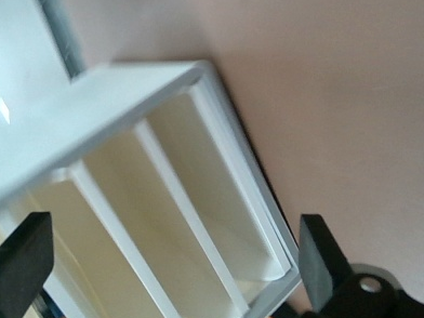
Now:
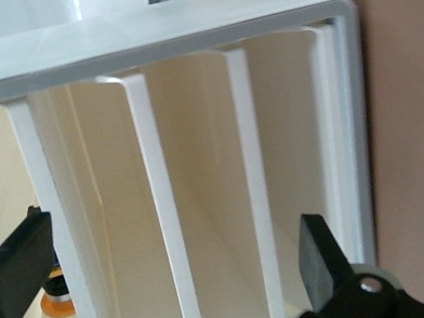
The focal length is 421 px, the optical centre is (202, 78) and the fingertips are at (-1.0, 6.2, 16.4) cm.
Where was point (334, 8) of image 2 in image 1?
[197, 70]
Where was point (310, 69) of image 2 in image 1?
[199, 117]
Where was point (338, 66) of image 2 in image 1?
[215, 107]
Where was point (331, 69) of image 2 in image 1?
[211, 110]
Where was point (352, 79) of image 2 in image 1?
[227, 112]
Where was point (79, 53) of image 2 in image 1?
[31, 163]
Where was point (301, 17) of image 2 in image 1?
[178, 84]
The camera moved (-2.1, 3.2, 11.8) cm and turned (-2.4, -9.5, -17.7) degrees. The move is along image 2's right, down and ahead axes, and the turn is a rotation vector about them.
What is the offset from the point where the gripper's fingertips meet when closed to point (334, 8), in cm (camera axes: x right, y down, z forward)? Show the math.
Match in image 1: (197, 70)
Lens distortion: small
Corrected for the turn = (197, 70) rotated by (2.4, 9.5, 17.7) degrees = (272, 62)
Parallax in x = 272 - 334 = -62 px
Pixels from centre = 272 - 202 = 70 px
Depth = (focal length · move right - pixels from centre · move ahead) / parallax = (421 · (-2.1) - 70 · 11.8) / (-62) = (-884.1 - 826) / (-62) = -1710.1 / (-62) = 27.6 cm
Right of the camera = (x - centre x) · depth / focal length = (334 - 202) · 27.6 / 421 = 8.7 cm
Down from the camera = (y - centre y) · depth / focal length = (8 - 78) · 27.6 / 421 = -4.6 cm
From the fingertips = (right, down, depth) - fingertips = (8.7, -4.6, 27.6) - (-1.0, 6.2, 16.4) = (9.7, -10.8, 11.2) cm
Between the fingers? no
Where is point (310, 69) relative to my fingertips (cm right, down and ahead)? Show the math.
Match in image 1: (199, 117)
Lens distortion: small
Corrected for the turn = (199, 117) rotated by (2.4, 9.5, 17.7) degrees = (259, 108)
Parallax in x = 259 - 310 = -51 px
Pixels from centre = 259 - 202 = 57 px
Depth = (focal length · move right - pixels from centre · move ahead) / parallax = (421 · (-2.1) - 57 · 11.8) / (-51) = (-884.1 - 672.6) / (-51) = -1556.7 / (-51) = 30.5 cm
Right of the camera = (x - centre x) · depth / focal length = (310 - 202) · 30.5 / 421 = 7.8 cm
Down from the camera = (y - centre y) · depth / focal length = (69 - 78) · 30.5 / 421 = -0.7 cm
From the fingertips = (right, down, depth) - fingertips = (7.8, -0.7, 30.5) - (-1.0, 6.2, 16.4) = (8.8, -6.9, 14.1) cm
Between the fingers? no
